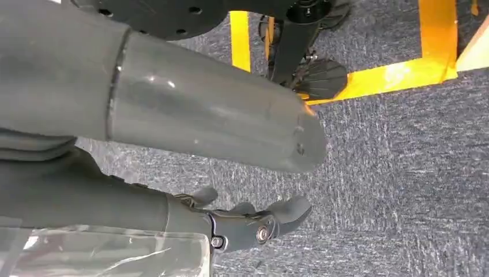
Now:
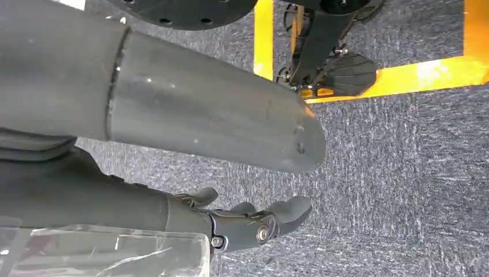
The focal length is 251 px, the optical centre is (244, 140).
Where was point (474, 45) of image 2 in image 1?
[431, 48]
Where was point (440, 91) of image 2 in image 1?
[405, 91]
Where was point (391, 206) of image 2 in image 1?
[369, 201]
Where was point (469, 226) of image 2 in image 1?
[439, 214]
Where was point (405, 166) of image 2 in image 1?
[379, 162]
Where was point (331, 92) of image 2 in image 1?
[307, 96]
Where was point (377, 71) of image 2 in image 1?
[348, 74]
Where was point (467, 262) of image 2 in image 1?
[440, 248]
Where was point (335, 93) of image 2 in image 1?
[310, 97]
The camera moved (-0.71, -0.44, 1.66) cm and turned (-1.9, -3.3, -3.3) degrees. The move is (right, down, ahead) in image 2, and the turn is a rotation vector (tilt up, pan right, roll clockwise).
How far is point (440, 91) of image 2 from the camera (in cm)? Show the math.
Match in image 1: (405, 91)
Lens distortion: small
Corrected for the turn = (405, 91) rotated by (1.9, 3.3, 3.3) degrees = (430, 90)
Parallax in x = 430 - 440 = -10 px
Pixels from centre = 430 - 244 = 186 px
Depth = (focal length * move right - pixels from centre * move ahead) / parallax = (251 * (-0.71) - 186 * 1.66) / (-10) = (-178.21 - 308.76) / (-10) = -486.97 / (-10) = 48.7 cm
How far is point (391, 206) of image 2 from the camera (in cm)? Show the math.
Match in image 1: (369, 201)
Lens distortion: small
Corrected for the turn = (369, 201) rotated by (1.9, 3.3, 3.3) degrees = (383, 202)
Parallax in x = 383 - 391 = -8 px, too small to triangulate
Depth by eye ~ 52.0 cm
